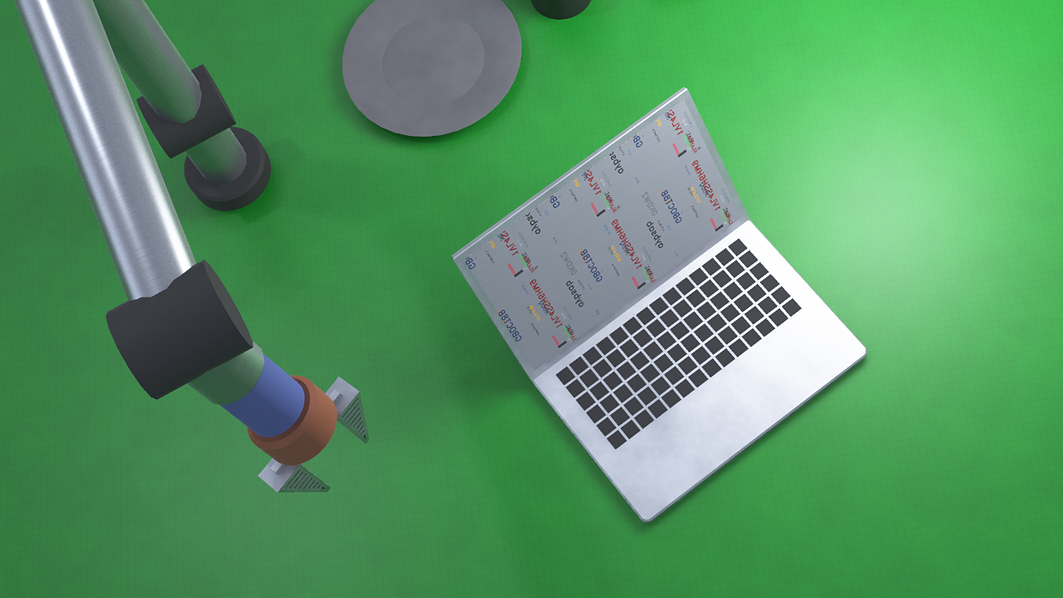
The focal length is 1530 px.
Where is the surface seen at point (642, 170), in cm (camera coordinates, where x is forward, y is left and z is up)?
(166.5, -12.1, 14.0)

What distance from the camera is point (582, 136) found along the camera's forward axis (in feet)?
6.026

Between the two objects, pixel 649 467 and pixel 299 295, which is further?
pixel 299 295

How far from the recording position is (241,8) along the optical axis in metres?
1.970

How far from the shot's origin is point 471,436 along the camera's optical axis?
5.632 ft

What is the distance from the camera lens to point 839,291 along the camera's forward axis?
172.2 cm

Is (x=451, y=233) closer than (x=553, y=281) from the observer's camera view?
No

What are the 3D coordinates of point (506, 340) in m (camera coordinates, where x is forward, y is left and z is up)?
(1.681, 0.028, -0.046)

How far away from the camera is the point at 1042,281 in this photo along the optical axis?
1694mm

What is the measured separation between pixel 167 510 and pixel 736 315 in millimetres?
681

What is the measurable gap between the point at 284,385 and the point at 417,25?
2.617ft

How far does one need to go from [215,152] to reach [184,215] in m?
0.133

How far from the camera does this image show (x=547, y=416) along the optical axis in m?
1.714

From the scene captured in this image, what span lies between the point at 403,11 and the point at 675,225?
0.477 meters

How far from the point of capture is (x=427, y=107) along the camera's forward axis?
1.874 meters

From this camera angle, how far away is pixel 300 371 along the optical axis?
177.4cm

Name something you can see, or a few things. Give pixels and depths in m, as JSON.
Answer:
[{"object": "laptop", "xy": [656, 310], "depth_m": 1.729}]
